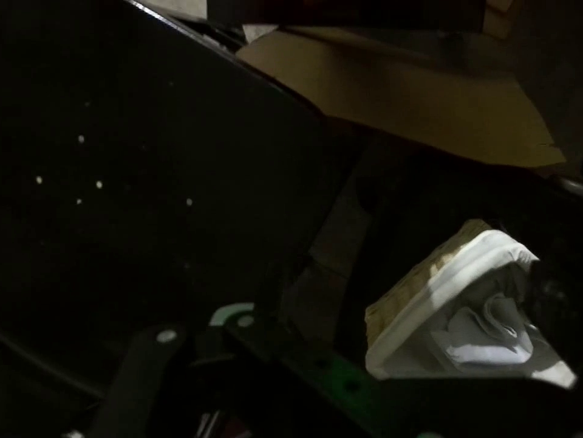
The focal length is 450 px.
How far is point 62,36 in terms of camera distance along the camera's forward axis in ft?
1.51

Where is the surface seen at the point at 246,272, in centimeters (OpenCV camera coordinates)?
(-4.7, 5.7, 47.7)

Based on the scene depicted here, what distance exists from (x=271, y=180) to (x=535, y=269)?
321 millimetres

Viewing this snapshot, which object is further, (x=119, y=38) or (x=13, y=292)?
(x=13, y=292)

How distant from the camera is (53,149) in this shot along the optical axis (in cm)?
49.5

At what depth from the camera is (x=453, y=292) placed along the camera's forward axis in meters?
0.57

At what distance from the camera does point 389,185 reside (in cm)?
79.9

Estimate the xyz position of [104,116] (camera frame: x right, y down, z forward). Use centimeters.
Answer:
(-19.0, -10.5, 47.4)

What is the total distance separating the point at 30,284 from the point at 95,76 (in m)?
0.25

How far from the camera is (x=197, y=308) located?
0.50 meters

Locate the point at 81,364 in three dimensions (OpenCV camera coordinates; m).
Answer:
(-0.248, 0.172, 0.548)

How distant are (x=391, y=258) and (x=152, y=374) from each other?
0.72 m

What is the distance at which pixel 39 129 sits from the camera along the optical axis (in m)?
0.49

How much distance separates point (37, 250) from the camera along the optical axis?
52.9 cm

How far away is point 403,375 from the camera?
689mm

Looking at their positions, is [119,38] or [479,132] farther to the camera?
[479,132]

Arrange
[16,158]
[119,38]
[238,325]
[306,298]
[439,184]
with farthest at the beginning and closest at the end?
[306,298] → [439,184] → [16,158] → [119,38] → [238,325]

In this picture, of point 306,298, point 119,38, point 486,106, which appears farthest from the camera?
point 306,298

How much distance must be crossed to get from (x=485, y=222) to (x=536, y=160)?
119 mm

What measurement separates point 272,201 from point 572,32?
0.99 m

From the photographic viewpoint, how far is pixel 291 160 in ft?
1.43

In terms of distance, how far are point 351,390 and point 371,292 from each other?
75.5cm
